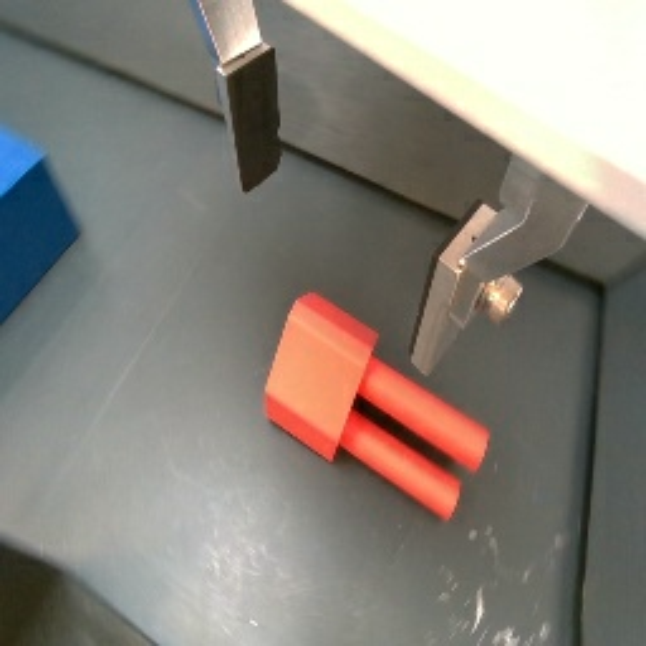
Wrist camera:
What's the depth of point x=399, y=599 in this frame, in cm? 18.2 centimeters
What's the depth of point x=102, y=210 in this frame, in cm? 28.4 centimeters
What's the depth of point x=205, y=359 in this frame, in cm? 23.4 centimeters
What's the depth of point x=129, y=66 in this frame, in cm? 34.7 centimeters
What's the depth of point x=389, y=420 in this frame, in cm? 22.0 centimeters
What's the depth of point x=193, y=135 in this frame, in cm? 32.3 centimeters
